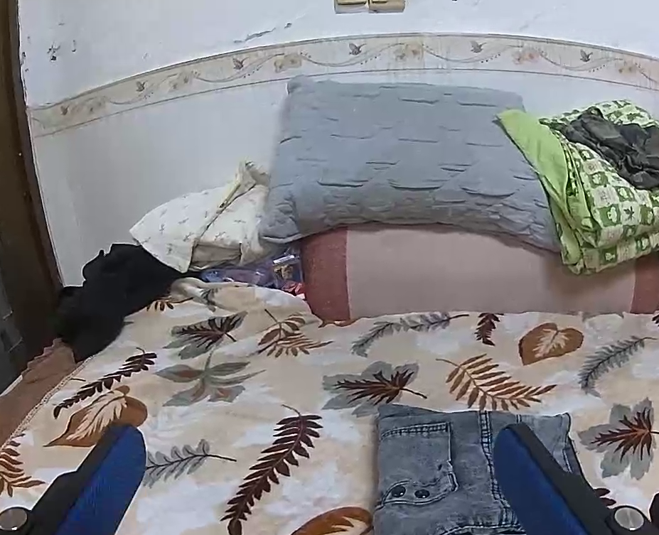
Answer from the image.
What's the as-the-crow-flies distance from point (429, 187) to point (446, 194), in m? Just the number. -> 0.035
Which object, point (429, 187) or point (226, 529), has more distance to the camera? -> point (429, 187)
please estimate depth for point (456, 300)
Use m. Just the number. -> 0.852
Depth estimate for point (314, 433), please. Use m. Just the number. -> 0.547
